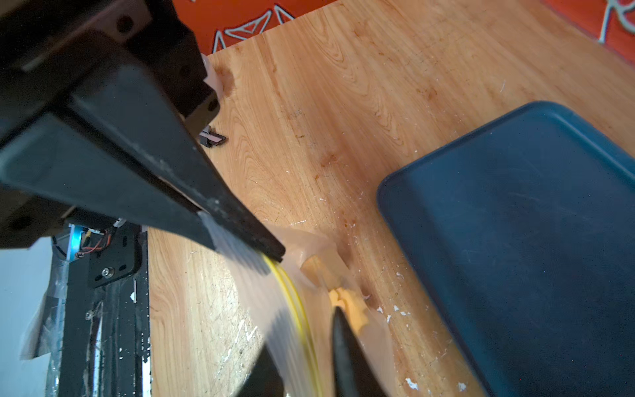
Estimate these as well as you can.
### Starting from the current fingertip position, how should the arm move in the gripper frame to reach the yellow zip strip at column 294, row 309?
0.7cm to the left, 1.2cm up, 0.4cm back

